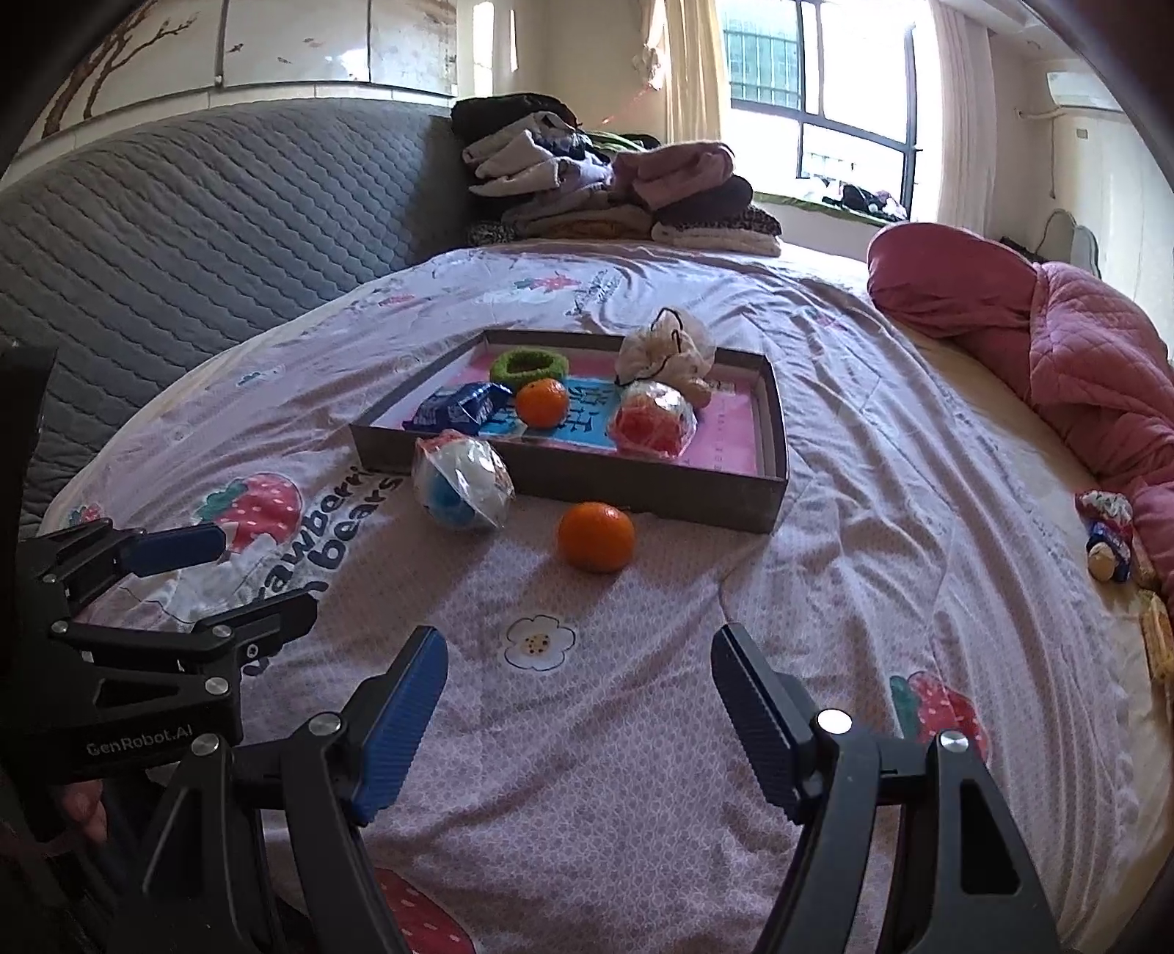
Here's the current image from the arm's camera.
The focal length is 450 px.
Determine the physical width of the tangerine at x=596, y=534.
Around 0.039 m
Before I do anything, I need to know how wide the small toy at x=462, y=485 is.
Around 0.053 m
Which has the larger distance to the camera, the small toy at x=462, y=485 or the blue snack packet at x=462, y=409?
The blue snack packet
